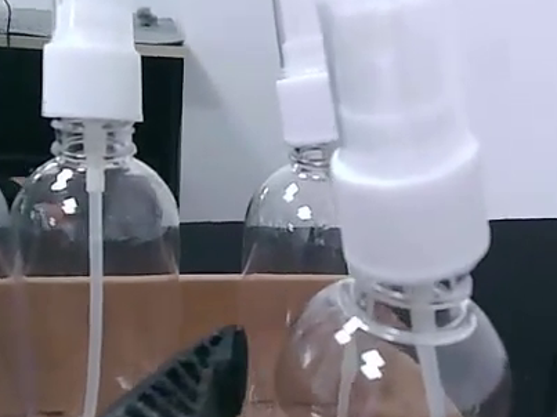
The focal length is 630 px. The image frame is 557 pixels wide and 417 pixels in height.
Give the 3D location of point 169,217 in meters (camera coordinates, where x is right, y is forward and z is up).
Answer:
(-0.030, 0.175, -0.003)

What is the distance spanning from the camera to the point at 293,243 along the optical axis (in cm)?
17.1

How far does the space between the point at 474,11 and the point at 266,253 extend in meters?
0.742

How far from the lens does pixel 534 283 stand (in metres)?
0.318

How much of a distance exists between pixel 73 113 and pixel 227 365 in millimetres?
77

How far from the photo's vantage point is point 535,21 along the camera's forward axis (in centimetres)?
70.3

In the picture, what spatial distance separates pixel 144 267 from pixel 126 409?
0.260 ft

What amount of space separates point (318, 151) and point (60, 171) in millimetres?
66

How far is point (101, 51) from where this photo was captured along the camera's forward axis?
0.151 metres

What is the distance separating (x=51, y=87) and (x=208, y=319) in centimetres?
9.7

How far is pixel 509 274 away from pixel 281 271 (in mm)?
193

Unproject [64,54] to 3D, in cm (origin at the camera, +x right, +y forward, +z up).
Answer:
(-5.0, 15.0, 3.6)

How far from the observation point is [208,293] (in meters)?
0.215

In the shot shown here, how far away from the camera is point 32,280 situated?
0.171 m

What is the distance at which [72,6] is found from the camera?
5.96 inches

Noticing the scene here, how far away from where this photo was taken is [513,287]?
313 millimetres

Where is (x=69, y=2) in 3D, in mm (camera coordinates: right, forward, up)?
(-49, 152, 48)

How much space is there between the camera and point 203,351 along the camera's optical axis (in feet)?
0.366

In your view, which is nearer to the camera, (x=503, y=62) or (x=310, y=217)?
(x=310, y=217)
